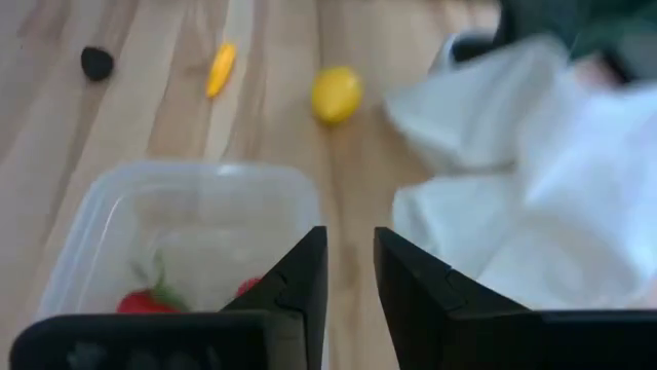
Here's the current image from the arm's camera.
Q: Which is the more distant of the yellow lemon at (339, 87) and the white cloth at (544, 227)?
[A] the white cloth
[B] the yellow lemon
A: [B] the yellow lemon
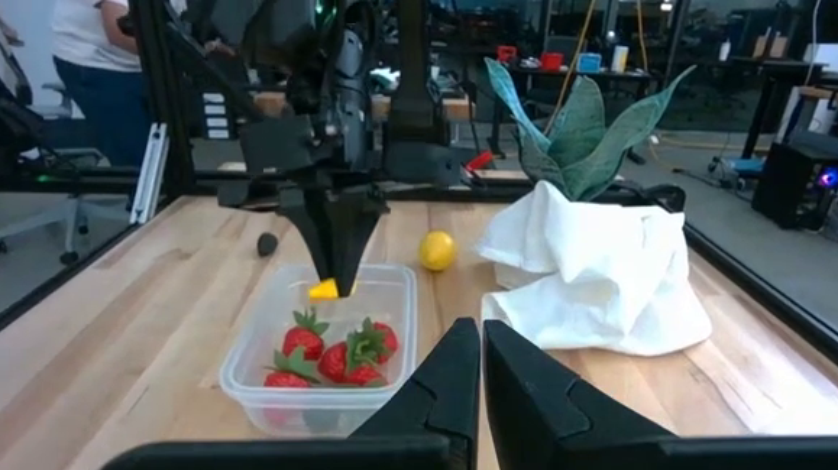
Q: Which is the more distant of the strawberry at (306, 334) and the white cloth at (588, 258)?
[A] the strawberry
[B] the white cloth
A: [B] the white cloth
